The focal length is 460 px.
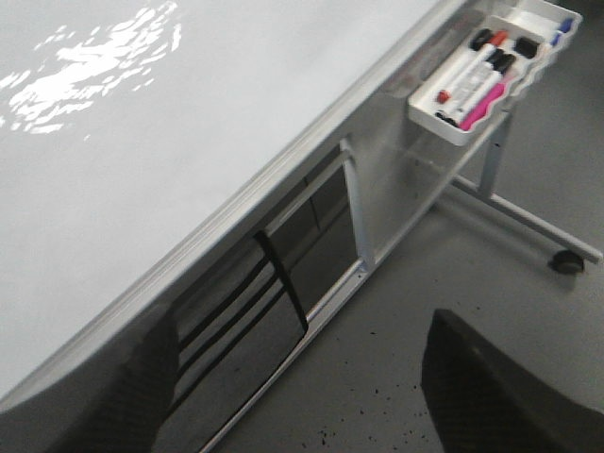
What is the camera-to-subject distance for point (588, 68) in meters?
1.446

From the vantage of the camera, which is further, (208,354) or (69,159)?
(208,354)

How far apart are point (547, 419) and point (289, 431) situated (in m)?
1.048

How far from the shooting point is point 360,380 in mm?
1052

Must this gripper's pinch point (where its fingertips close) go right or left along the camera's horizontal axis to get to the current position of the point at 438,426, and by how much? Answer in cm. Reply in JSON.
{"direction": "right", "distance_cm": 3.1}

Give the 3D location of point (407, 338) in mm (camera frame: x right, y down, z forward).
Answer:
(244, 305, 1090)

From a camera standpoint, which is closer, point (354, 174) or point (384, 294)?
point (354, 174)

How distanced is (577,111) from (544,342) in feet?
2.321

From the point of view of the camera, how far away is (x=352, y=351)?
42.95 inches

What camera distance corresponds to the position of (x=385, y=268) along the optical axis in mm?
1196

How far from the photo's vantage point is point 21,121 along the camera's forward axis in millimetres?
276

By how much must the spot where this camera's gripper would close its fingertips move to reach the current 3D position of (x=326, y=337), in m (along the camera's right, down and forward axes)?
(0.056, 0.278, 1.003)

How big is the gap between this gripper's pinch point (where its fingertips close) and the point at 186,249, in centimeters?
23.5

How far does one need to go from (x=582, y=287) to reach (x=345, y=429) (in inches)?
25.17

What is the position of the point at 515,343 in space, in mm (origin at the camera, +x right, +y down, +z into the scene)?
(477, 305, 1050)

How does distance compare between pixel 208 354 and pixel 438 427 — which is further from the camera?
pixel 208 354

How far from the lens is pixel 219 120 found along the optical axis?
33.7 cm

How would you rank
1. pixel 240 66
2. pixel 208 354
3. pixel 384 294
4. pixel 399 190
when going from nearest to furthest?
pixel 240 66, pixel 208 354, pixel 399 190, pixel 384 294

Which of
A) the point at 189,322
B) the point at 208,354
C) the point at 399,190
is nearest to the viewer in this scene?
the point at 189,322

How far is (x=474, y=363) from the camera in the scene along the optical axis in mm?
89

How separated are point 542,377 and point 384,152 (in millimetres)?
734

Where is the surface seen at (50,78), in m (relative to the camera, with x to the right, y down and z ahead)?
(-0.151, -0.077, 0.281)

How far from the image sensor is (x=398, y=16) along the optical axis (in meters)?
0.408

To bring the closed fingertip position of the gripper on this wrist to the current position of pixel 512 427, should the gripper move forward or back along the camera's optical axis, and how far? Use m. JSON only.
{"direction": "back", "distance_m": 0.042}

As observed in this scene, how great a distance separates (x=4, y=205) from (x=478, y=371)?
28.4cm

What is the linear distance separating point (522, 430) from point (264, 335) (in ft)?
1.687

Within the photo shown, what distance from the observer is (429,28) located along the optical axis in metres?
0.424
